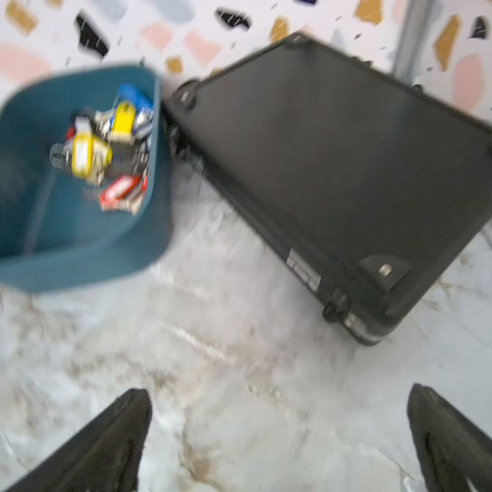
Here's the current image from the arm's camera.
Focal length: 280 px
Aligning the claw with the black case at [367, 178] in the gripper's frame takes 6.4 centimeters to the right and 3.6 centimeters up.
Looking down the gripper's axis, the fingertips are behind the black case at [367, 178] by 14.9 centimeters.
